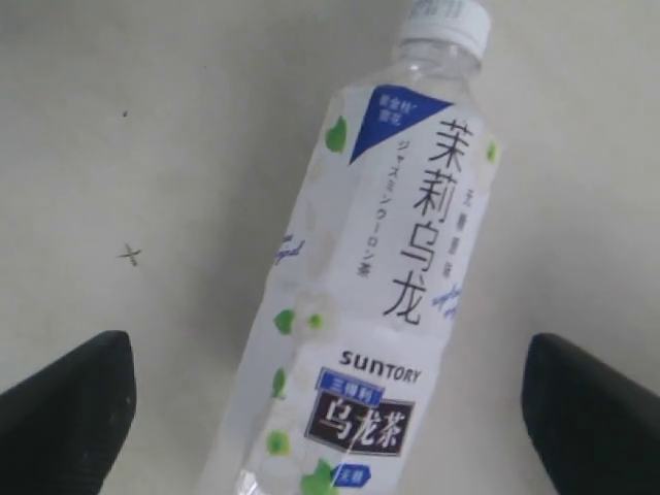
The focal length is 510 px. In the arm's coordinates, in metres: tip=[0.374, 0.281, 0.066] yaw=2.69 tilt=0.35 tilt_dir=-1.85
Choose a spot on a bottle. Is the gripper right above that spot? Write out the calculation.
Bottle: pixel (340, 366)
Going straight down, the gripper lands at: (338, 340)
Gap right in the picture ≈ 0.001 m
Gap up in the picture ≈ -0.007 m
Picture right, in the arm's axes = (cos(yaw), sin(yaw)) = (cos(2.69), sin(2.69)) = (-0.900, 0.436)
Picture up, in the arm's axes = (-sin(yaw), cos(yaw)) = (-0.436, -0.900)
Move = gap right * picture right + gap up * picture up = 0.001 * (-0.900, 0.436) + (-0.007) * (-0.436, -0.900) = (0.002, 0.007) m
Target = tip + move = (0.374, 0.281) + (0.002, 0.007) = (0.376, 0.288) m
Length of the move = sqrt(0.002^2 + 0.007^2) = 0.007 m
Lined up (within 0.02 m)? 0.007 < 0.02, so yes
